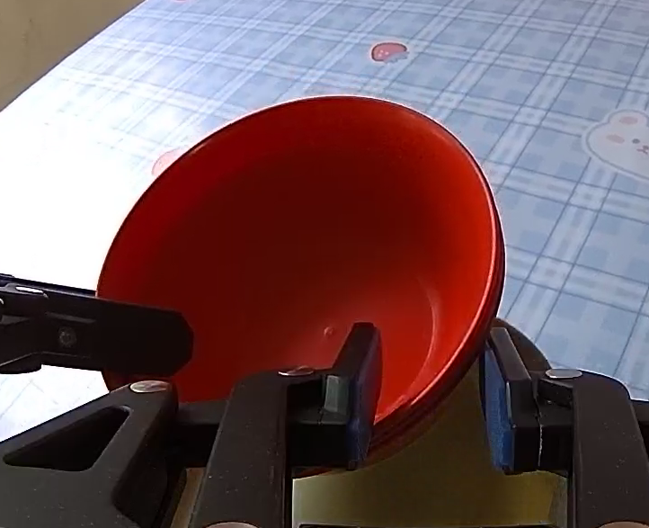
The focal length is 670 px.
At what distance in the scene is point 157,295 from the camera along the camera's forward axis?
196 mm

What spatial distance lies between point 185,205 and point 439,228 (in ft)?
0.253

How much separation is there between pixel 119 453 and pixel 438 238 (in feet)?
0.403

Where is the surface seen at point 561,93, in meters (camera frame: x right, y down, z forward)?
(0.136, -0.098, 0.362)

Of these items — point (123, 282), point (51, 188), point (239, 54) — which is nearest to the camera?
point (123, 282)

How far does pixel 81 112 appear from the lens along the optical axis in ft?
1.636

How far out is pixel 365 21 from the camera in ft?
1.591

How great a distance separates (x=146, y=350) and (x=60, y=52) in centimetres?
115.0

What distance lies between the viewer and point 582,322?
0.253m

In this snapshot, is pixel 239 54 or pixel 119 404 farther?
pixel 239 54

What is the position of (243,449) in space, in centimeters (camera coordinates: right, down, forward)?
(-1.0, 2.2, 7.8)

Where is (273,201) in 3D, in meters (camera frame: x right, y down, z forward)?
(-0.016, -0.019, 0.205)

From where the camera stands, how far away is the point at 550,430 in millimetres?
87

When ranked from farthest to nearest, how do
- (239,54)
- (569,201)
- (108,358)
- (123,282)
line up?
1. (239,54)
2. (569,201)
3. (123,282)
4. (108,358)

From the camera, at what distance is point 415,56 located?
43.0 centimetres

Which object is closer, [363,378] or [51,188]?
[363,378]

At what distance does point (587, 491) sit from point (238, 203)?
0.515 feet

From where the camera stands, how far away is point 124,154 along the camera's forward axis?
435 millimetres

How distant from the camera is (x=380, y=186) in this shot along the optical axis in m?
0.191

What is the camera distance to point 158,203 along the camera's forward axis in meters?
0.197

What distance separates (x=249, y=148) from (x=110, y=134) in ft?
0.977

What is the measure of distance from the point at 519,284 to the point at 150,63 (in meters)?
0.382

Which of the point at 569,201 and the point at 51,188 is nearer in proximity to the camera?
the point at 569,201
